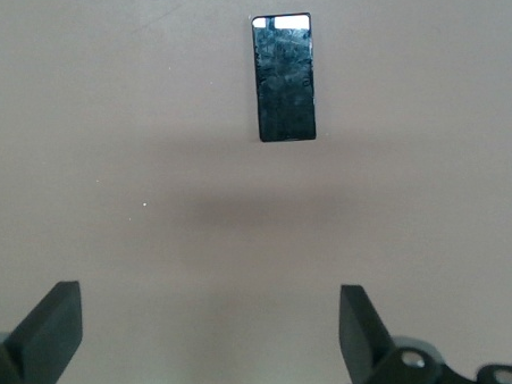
[INFO] the phone at (282, 36) sideways distance from gripper: 6.2 cm right
[INFO] EE vertical move in image to aim at the phone at (282, 36): Up
[INFO] forward reach from the fingertips to the phone at (282, 36): 39.5 cm
